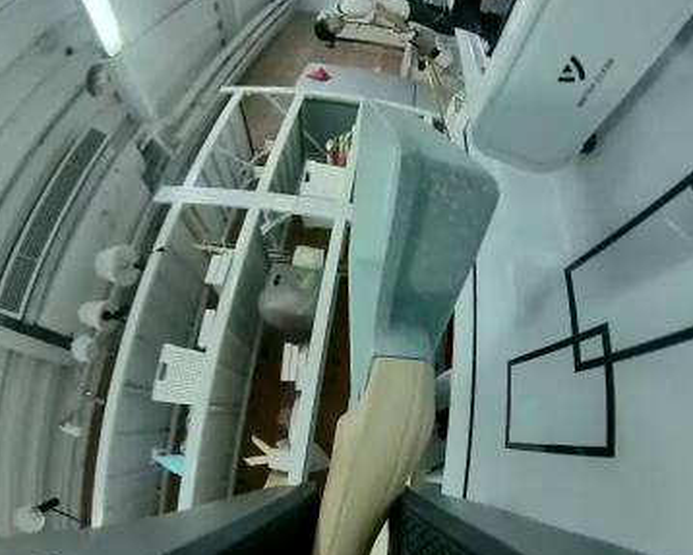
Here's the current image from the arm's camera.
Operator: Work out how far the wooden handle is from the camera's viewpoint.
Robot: 0.08 m
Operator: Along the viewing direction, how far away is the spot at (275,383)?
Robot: 1.62 m
